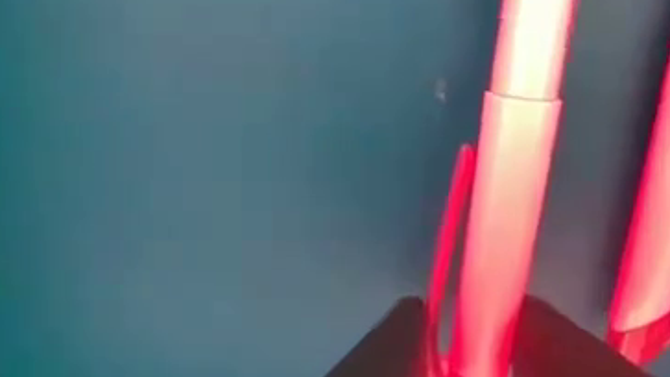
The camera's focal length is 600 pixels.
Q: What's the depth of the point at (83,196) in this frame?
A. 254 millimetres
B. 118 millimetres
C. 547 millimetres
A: B.
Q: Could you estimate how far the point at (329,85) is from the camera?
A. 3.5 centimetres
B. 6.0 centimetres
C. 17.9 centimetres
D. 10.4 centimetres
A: D.
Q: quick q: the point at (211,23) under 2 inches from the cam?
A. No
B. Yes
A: A.
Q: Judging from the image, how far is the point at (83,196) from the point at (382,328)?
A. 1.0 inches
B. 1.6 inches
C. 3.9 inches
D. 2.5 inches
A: D.
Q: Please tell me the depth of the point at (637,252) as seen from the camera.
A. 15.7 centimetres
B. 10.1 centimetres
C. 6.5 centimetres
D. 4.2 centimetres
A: B.
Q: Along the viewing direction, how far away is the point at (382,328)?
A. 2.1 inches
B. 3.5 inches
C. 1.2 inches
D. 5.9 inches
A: B.
